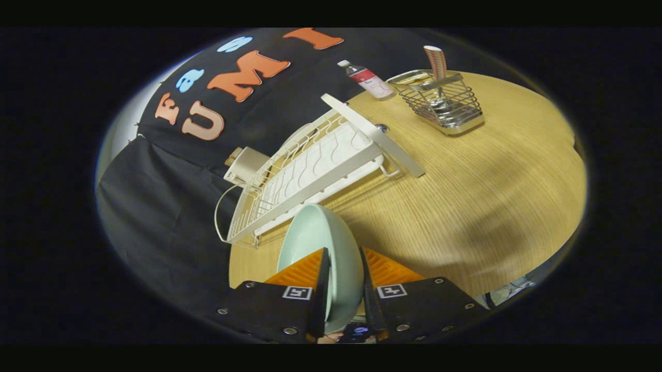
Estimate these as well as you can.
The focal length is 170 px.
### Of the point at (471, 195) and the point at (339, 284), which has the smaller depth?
The point at (339, 284) is closer.

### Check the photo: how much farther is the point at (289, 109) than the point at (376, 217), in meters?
Depth difference is 0.467 meters.

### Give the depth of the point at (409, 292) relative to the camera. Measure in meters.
Approximately 0.063 meters.

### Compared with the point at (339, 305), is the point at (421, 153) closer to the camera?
no

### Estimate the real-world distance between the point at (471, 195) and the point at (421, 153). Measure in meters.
roughly 0.093 meters

